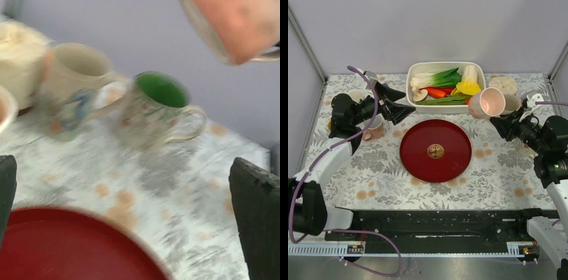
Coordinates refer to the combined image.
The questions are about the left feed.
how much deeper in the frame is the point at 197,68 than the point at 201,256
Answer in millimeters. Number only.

291

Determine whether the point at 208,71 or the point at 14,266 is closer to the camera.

point at 14,266

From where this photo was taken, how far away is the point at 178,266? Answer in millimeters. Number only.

510

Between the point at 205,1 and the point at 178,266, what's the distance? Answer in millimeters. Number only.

371

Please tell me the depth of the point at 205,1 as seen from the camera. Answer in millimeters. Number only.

259

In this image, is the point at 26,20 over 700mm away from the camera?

Yes.

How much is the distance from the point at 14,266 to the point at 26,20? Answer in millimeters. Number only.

666

